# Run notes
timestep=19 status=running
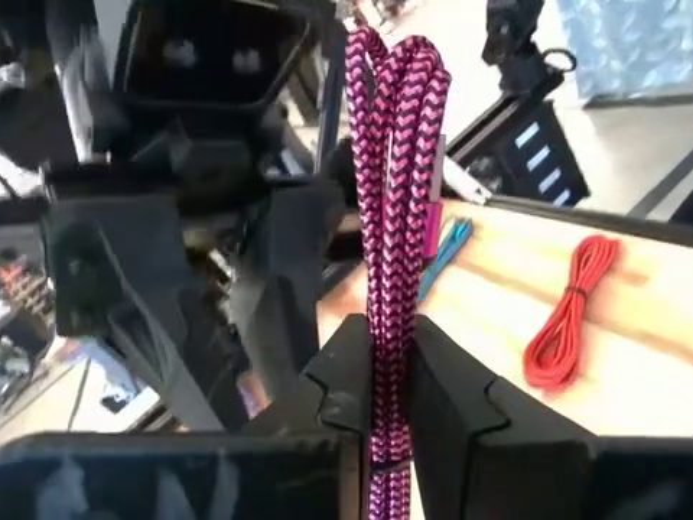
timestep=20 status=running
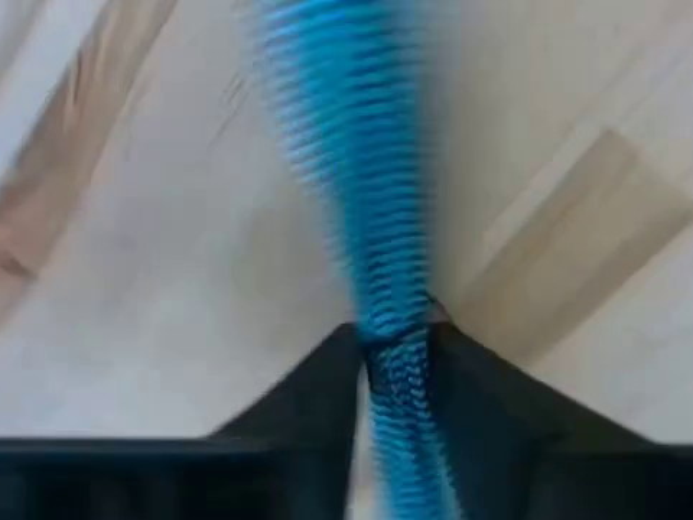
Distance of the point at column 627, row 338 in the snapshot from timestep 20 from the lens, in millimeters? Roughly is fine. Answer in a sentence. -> I'd say 89 mm.
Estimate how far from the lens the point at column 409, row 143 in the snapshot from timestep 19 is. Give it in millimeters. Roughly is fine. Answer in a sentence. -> It's about 83 mm away.
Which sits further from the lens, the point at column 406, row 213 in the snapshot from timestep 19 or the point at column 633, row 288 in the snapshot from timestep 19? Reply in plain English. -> the point at column 633, row 288 in the snapshot from timestep 19
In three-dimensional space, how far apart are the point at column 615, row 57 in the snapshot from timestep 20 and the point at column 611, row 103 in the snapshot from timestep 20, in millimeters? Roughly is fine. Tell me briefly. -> Estimated: 7 mm.
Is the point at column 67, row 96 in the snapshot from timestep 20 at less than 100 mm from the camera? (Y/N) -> Y
